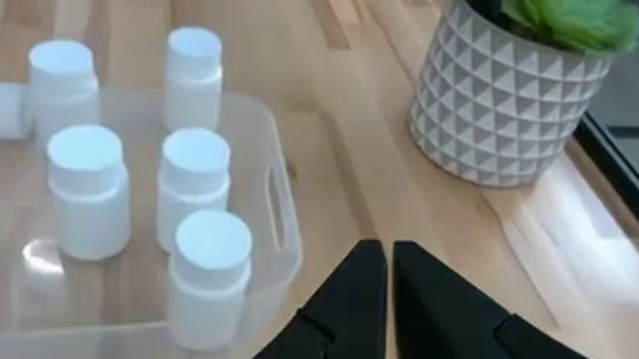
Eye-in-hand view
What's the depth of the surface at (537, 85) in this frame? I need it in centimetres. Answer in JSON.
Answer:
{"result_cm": 39.3}
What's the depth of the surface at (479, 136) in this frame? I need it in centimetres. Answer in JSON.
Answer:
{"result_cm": 43.2}
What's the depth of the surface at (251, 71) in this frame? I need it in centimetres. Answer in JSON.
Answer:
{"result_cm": 51.5}
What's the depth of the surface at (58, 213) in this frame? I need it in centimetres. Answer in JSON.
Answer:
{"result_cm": 32.0}
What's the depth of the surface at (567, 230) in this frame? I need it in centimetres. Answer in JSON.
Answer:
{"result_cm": 44.4}
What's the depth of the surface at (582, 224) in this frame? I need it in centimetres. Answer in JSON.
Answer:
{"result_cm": 45.3}
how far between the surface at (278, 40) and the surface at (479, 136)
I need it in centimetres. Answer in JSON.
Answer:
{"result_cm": 22.5}
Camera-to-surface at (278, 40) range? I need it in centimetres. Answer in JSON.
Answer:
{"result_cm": 56.0}
